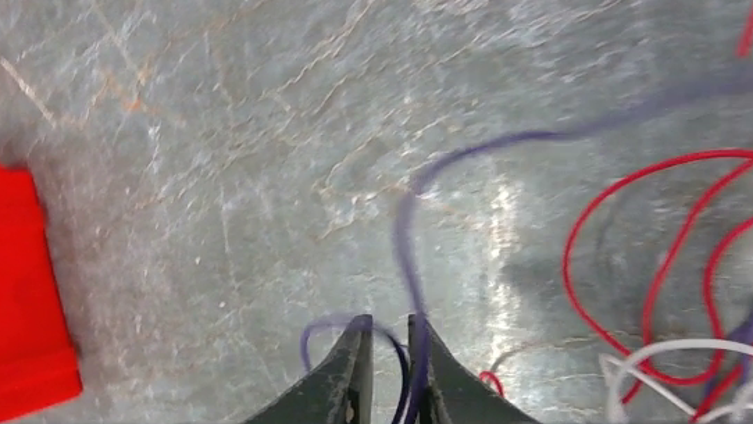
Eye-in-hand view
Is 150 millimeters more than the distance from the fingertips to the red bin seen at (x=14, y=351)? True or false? false
